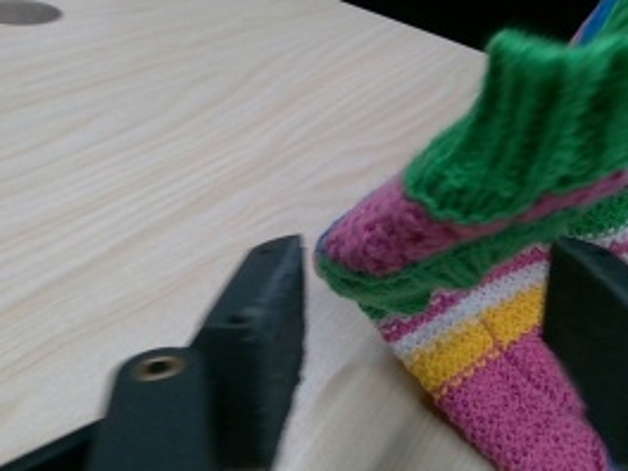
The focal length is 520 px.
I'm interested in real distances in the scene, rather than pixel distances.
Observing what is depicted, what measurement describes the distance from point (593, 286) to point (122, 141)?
233mm

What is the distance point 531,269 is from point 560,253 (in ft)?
0.334

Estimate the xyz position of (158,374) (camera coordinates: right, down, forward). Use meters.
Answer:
(-0.019, 0.018, 0.068)

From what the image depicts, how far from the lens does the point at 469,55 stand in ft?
1.390

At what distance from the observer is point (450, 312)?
0.574ft

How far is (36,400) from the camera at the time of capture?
155mm

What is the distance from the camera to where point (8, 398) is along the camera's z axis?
0.154m

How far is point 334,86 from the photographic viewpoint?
34.1 cm

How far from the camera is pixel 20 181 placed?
230 millimetres

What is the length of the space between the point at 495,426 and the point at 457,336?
32 mm

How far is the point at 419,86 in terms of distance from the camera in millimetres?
360

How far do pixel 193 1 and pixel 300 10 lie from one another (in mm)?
86

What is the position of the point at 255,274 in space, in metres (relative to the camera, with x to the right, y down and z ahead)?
(-0.009, 0.007, 0.088)

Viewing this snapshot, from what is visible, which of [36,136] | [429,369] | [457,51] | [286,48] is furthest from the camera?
[457,51]

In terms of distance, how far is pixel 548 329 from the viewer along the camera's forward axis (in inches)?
4.01

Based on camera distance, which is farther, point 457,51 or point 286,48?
point 457,51

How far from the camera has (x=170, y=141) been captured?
0.267m

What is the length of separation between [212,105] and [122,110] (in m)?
0.047

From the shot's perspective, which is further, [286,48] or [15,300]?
[286,48]

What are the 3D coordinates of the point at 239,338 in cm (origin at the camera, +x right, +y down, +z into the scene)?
(-1.0, 1.4, 7.1)

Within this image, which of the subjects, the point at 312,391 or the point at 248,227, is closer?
the point at 312,391

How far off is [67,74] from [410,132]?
0.195 m

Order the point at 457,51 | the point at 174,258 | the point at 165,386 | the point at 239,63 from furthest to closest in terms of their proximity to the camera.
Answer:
the point at 457,51, the point at 239,63, the point at 174,258, the point at 165,386
